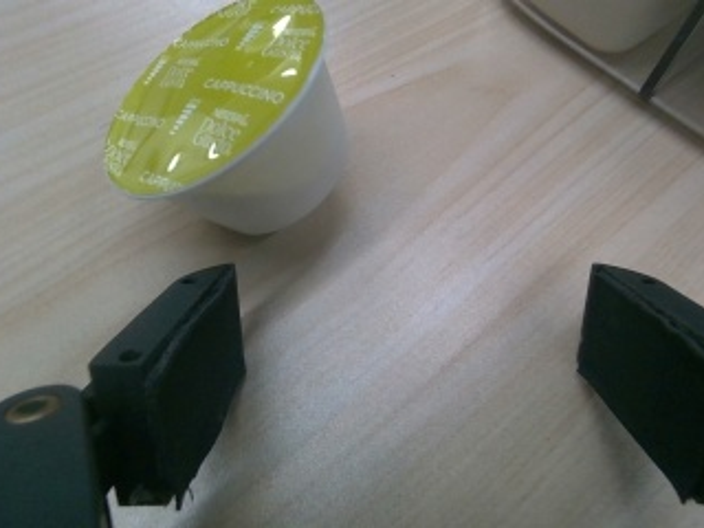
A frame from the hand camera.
The yellow-green foil lid at (232, 113) and the spot at (467, 133): how much farther off is the second one? Answer: Approximately 4.8 centimeters.
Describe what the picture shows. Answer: A white cappuccino capsule with a yellow-green foil lid sits on a light wood-grain surface beyond two black gripper fingers, with part of a pale container or rack in the top right corner.
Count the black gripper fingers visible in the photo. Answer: Two
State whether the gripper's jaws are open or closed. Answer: Open
What is the depth value of the spot at (680, 36)? Answer: Approximately 11.6 centimeters.
From the viewpoint of this shot, is the spot at (647, 284) under 12 centimeters away? Write 1 for yes and 0 for no. Answer: 1
